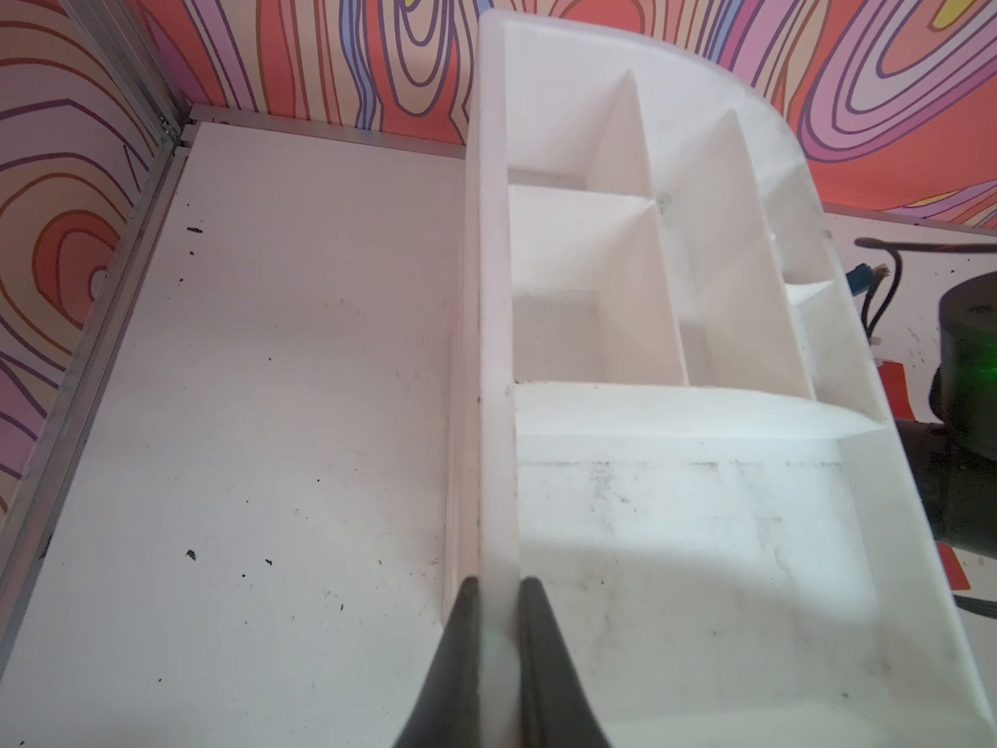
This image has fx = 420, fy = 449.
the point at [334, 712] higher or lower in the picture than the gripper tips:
lower
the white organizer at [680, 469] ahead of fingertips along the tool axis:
0.069 m
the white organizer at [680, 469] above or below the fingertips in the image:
above
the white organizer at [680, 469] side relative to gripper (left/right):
right
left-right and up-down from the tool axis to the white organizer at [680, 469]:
0.073 m right, 0.021 m down
